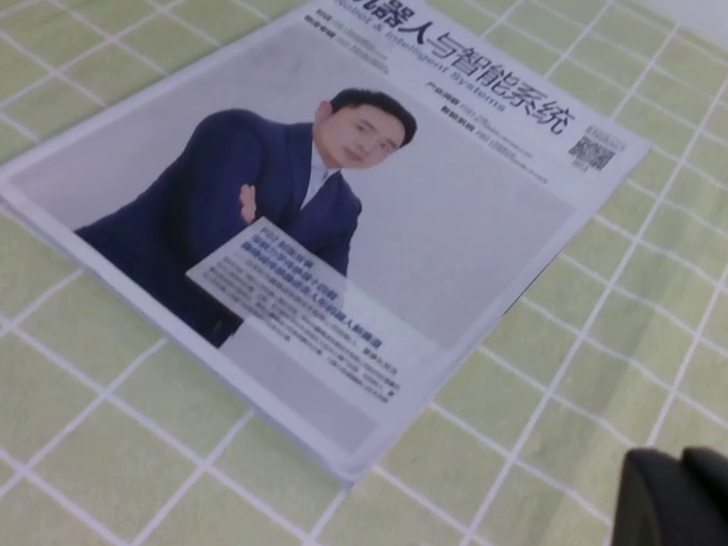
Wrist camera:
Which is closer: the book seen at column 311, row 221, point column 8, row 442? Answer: point column 8, row 442
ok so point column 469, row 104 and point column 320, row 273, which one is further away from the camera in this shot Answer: point column 469, row 104
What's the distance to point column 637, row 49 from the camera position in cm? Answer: approx. 52.5 centimetres
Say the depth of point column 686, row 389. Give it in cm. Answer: approx. 36.1 centimetres
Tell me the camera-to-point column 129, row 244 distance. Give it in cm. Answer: approx. 33.9 centimetres
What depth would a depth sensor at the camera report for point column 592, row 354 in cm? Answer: approx. 36.1 centimetres
